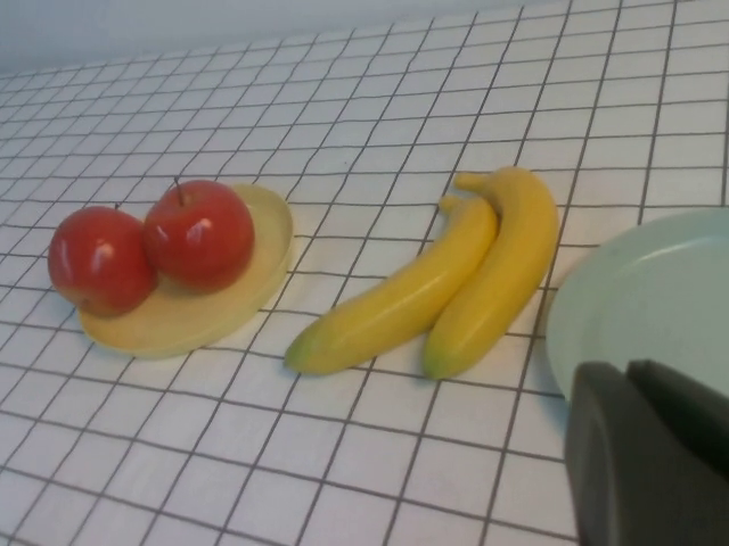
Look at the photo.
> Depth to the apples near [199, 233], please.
Approx. 49.8 cm
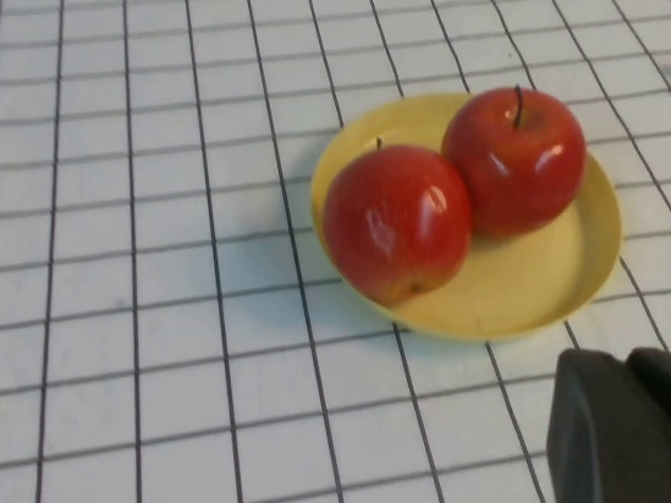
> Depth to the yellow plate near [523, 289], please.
Approx. 42.4 cm
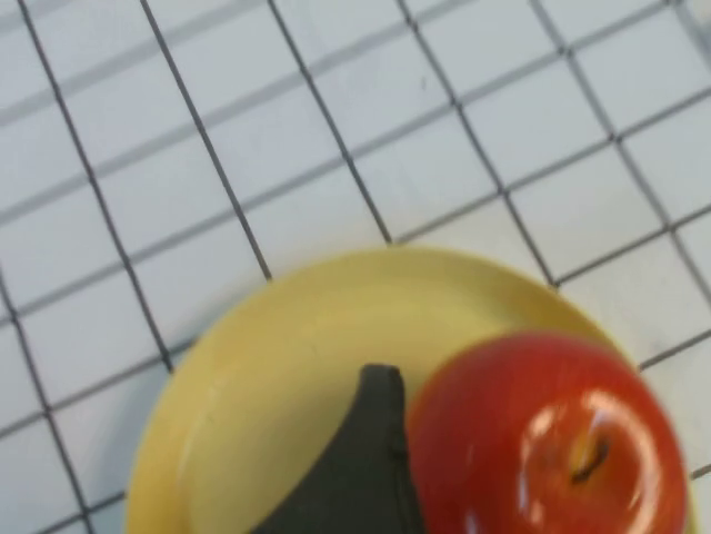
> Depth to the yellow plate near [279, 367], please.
Approx. 25.1 cm
